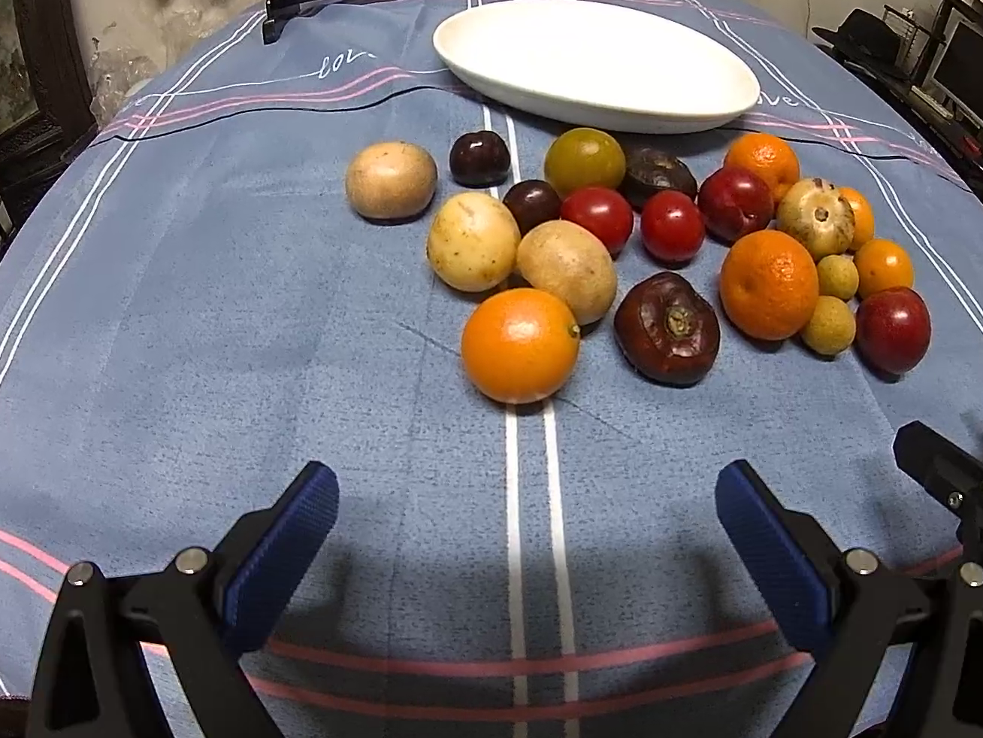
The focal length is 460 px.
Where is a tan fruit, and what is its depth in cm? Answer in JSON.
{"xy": [564, 259], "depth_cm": 15.9}
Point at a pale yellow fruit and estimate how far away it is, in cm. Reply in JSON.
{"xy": [827, 334], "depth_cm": 16.7}
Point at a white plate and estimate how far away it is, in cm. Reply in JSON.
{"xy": [582, 62], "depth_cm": 33.4}
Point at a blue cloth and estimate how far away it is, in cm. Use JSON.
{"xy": [527, 630], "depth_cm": 10.9}
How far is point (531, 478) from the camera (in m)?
0.143
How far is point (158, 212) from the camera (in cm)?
21.3
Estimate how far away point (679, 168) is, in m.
0.223
